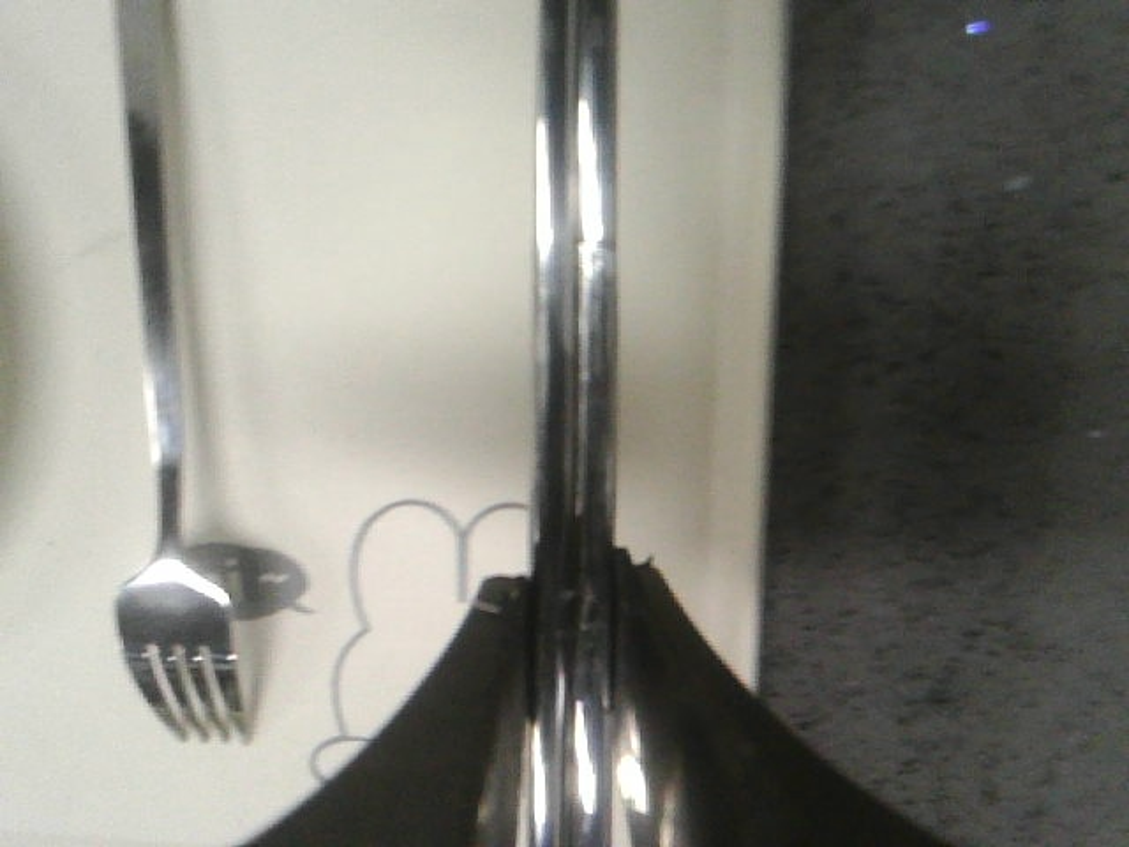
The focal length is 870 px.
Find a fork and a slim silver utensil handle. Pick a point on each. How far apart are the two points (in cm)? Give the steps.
Fork: at (173, 613), depth ≈ 19.5 cm
Slim silver utensil handle: at (574, 498), depth ≈ 11.5 cm
Offset across the image ≈ 9.4 cm
Depth offset = 19.5 - 11.5 = 8.0 cm
Straight-line distance = √(offset across the image² + depth offset²) = √(9.4² + 8.0²) = 12.3 cm
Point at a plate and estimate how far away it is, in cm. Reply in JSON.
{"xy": [355, 136], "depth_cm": 17.7}
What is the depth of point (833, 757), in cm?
19.8
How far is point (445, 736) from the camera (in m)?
0.076
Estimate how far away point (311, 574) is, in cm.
19.3
